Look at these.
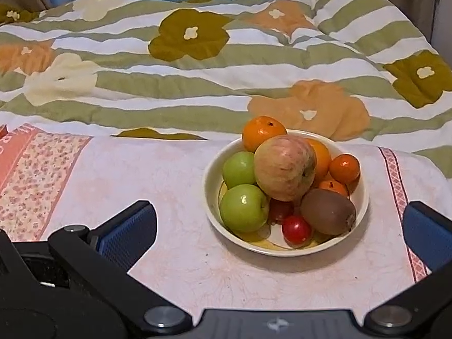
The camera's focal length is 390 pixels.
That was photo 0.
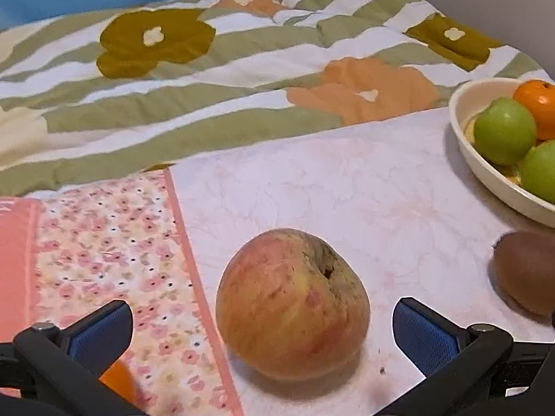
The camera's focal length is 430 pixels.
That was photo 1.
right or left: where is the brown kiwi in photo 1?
Right.
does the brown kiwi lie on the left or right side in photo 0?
Right.
